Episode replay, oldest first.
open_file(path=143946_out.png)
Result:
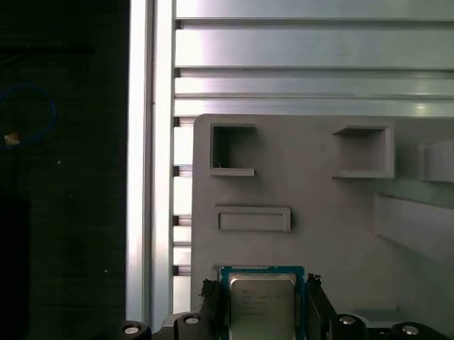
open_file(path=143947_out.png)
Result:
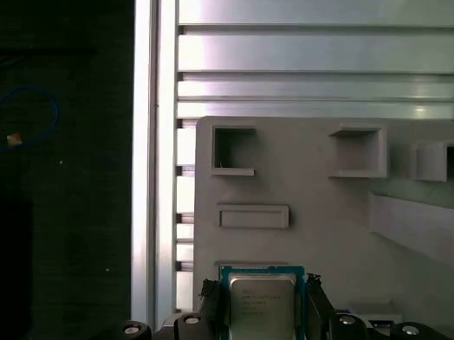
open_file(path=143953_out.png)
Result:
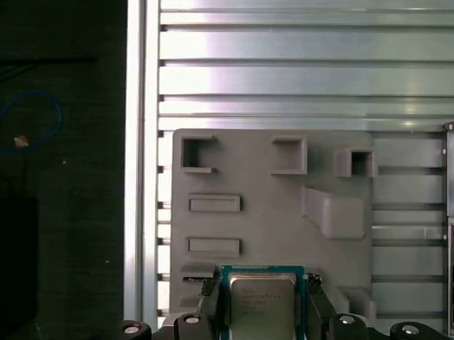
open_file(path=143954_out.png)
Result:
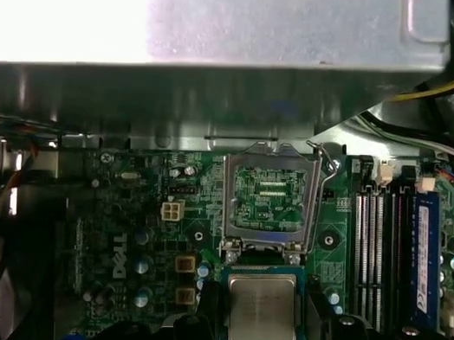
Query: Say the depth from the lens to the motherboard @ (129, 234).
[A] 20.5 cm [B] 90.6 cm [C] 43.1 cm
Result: A
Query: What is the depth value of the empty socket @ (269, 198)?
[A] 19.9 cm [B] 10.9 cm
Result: A
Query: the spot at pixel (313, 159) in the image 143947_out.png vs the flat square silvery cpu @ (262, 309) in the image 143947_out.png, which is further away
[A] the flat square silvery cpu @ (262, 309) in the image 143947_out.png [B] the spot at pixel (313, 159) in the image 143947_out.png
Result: B
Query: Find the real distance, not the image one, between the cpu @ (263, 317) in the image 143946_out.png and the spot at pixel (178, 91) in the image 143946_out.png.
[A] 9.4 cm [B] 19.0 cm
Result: B
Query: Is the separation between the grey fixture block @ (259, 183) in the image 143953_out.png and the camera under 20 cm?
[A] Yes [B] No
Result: B
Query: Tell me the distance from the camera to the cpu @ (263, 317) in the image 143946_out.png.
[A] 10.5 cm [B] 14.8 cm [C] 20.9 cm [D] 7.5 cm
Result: B
